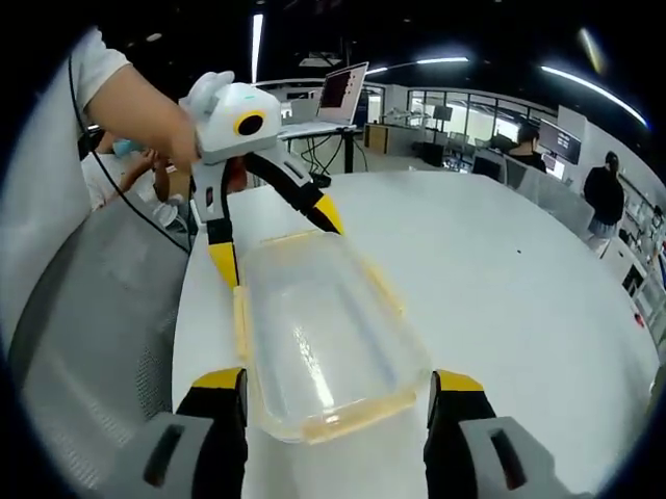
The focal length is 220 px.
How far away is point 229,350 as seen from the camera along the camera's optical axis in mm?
193

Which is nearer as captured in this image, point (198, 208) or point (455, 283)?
point (198, 208)

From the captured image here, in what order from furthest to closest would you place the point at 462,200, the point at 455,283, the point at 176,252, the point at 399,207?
the point at 462,200 > the point at 399,207 > the point at 176,252 > the point at 455,283

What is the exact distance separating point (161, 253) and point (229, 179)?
0.178 metres

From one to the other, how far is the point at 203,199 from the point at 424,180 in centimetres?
65.0

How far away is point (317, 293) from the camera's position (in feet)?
0.702

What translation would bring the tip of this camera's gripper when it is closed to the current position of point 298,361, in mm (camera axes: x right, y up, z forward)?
(-40, -20, 34)

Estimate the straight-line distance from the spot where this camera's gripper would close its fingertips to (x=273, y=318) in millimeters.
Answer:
93

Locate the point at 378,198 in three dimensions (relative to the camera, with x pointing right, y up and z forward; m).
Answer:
(0.101, 0.158, 0.484)

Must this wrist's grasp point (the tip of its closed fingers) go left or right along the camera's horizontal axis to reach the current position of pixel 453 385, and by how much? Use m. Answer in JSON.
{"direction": "right", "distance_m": 0.045}

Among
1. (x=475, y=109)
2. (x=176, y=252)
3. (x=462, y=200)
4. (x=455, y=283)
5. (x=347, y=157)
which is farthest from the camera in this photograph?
(x=475, y=109)

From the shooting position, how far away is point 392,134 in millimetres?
4131

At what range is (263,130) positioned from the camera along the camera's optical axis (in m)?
0.159

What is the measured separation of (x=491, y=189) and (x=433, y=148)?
444.3cm

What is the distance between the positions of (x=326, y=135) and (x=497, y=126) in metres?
5.609

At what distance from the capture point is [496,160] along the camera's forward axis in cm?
284.9

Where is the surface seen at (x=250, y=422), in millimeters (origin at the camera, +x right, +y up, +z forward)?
(-67, -124, 132)

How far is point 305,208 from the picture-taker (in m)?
0.215

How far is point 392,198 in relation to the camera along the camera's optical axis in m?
0.488

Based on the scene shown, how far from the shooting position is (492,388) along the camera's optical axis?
0.492 feet

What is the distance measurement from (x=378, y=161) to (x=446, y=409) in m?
4.529

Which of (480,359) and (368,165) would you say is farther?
(368,165)

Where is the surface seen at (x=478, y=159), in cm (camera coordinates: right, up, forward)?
(275.2, 204.8, 318.2)

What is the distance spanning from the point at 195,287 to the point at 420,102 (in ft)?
21.419

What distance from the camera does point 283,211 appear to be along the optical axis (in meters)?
0.429

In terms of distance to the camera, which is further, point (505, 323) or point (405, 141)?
point (405, 141)

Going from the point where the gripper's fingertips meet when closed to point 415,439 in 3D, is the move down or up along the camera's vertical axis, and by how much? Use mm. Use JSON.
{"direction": "down", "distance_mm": 85}
